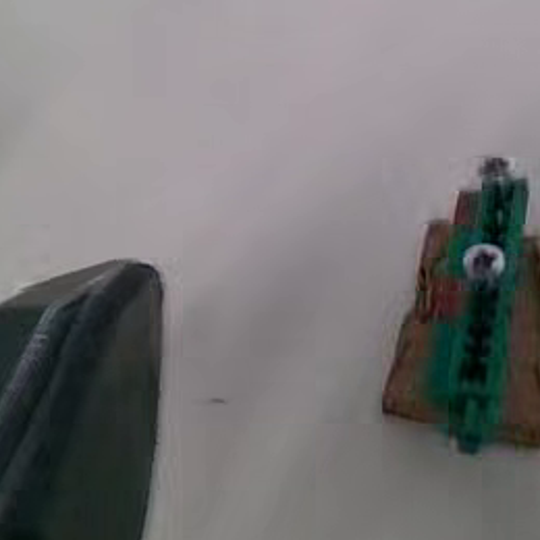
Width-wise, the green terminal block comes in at 11 mm.
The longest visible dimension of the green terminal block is 48 mm.
